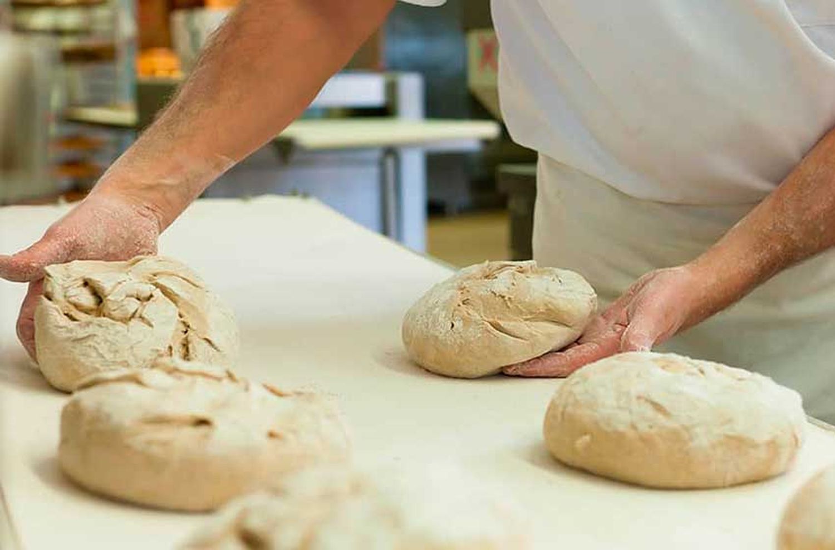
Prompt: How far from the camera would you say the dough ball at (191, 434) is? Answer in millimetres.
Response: The depth is 1222 mm.

